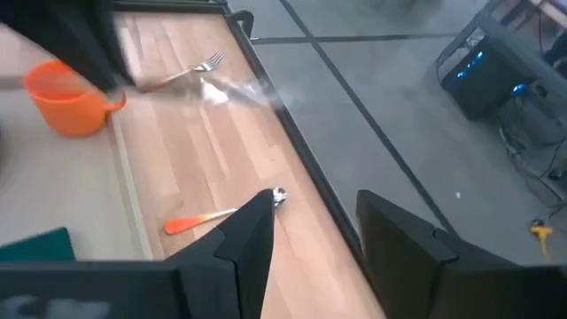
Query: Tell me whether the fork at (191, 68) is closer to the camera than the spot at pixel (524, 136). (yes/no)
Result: yes
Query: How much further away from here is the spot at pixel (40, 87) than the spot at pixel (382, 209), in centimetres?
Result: 32.9 cm
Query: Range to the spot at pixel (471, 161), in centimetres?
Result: 226.3 cm
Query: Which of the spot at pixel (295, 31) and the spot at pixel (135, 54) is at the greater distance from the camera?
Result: the spot at pixel (295, 31)
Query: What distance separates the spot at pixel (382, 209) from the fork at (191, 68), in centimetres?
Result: 63.9 cm
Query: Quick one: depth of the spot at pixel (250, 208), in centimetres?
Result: 8.9 cm
